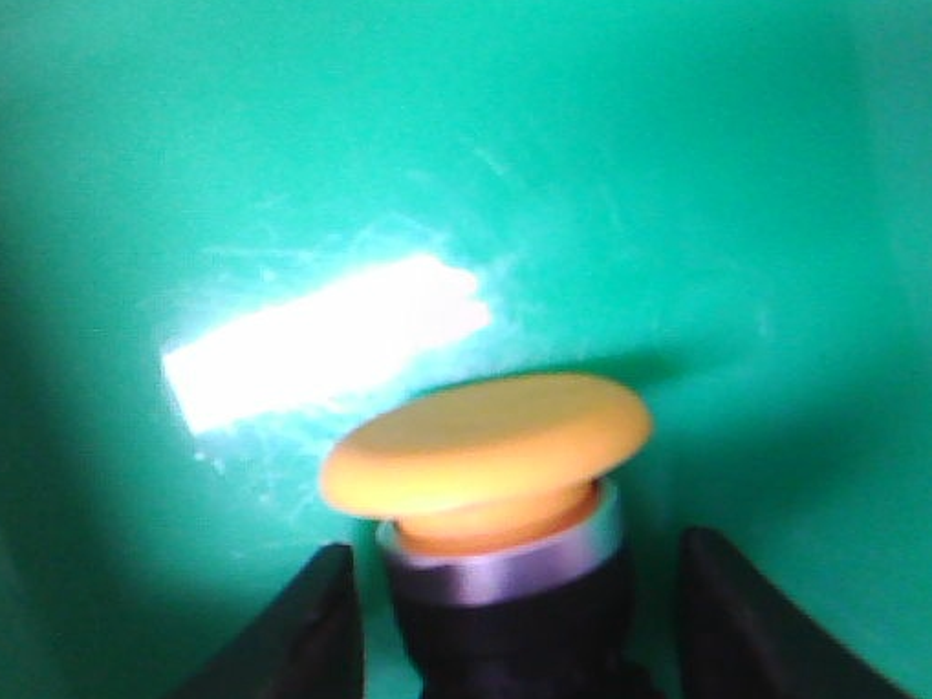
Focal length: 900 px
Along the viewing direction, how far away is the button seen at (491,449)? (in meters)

About 0.097 m

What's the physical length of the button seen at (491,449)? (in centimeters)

About 3.8 cm

